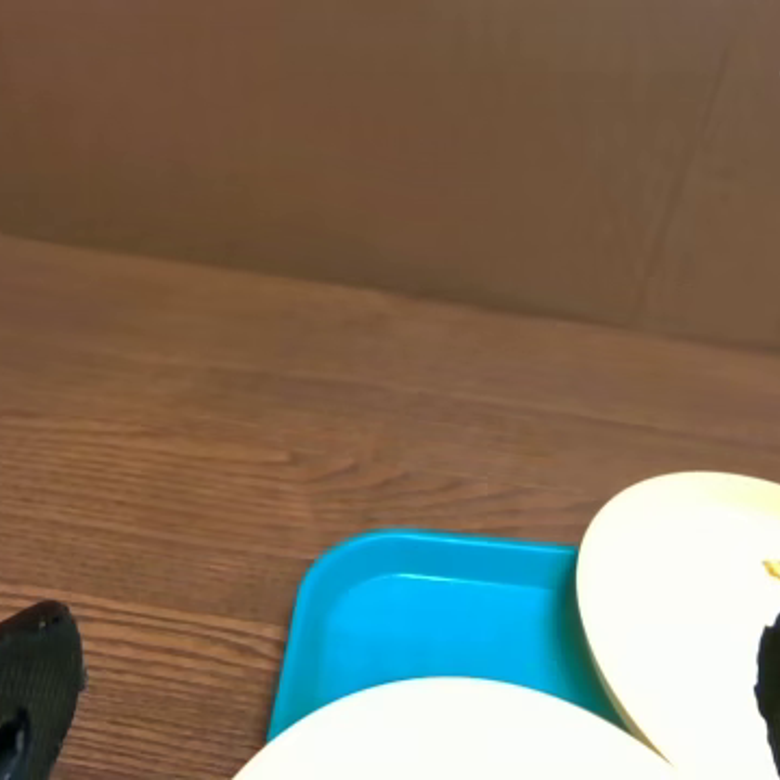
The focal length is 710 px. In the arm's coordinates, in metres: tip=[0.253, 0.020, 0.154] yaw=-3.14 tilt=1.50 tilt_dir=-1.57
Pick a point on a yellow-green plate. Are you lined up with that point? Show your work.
Yellow-green plate: at (765, 586)
Spot straight below the gripper: below the picture
Error right in the picture ≈ 0.183 m
Error up in the picture ≈ 0.174 m
Picture right, in the arm's axes = (cos(yaw), sin(yaw)) = (cos(-3.14), sin(-3.14)) = (-1.000, -0.002)
Picture up, in the arm's axes = (-sin(yaw), cos(yaw)) = (0.002, -1.000)
Move = error right * picture right + error up * picture up = 0.183 * (-1.000, -0.002) + 0.174 * (0.002, -1.000) = (-0.183, -0.174) m
Target = tip + move = (0.253, 0.020) + (-0.183, -0.174) = (0.070, -0.154) m
Length of the move = sqrt((-0.183)^2 + (-0.174)^2) = 0.253 m
Lined up (within 0.02 m)? 0.253 >= 0.02, so no
